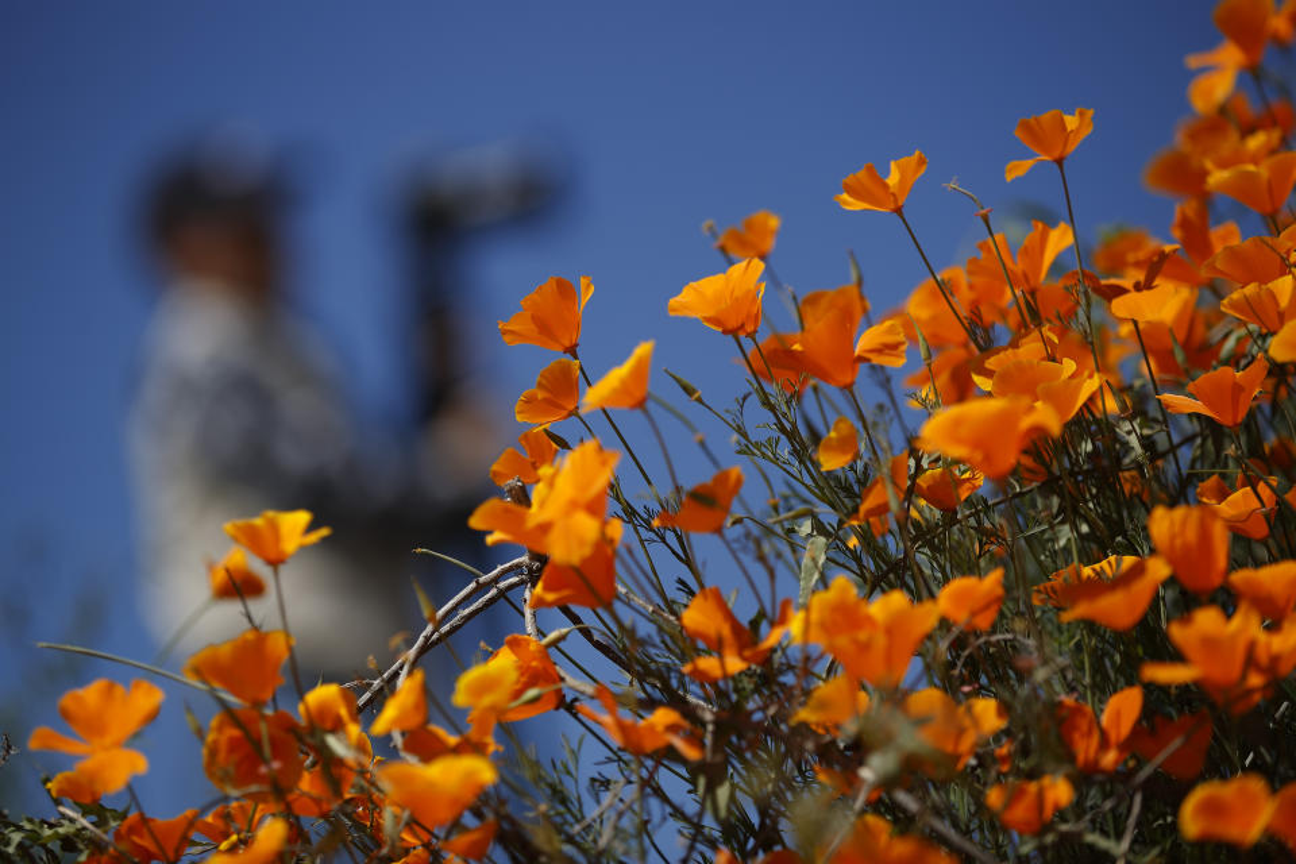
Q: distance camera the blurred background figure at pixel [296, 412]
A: 2.47 m
